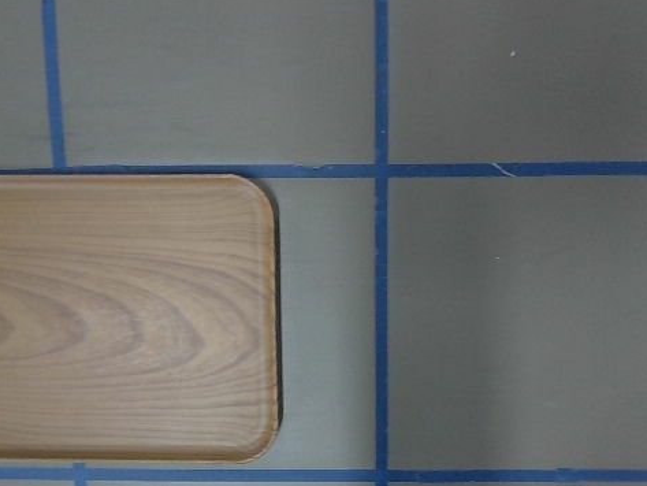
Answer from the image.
> What's the depth of point column 531, row 195 in this frame? Reply in plain English.
I'd estimate 49cm.
> Point column 166, row 185 — depth? Reply in plain English.
The camera is 48cm from point column 166, row 185.
> From where this photo was taken, how far away is point column 566, row 43? Reply in plain English.
48cm, roughly.
> From this vantage point, how far off is point column 395, row 456? Reply in plain English.
50cm, roughly.
> What distance separates point column 88, row 344 from the camera? Reply in plain English.
Estimated at 49cm.
> how far away is point column 530, row 199 from point column 395, row 456
Reply in plain English.
That's roughly 23cm.
> Say the depth of point column 557, row 463. Reply in plain English.
Somewhere near 50cm.
> What's the depth of point column 530, row 199 in this frame? Reply in plain English.
About 49cm from the camera.
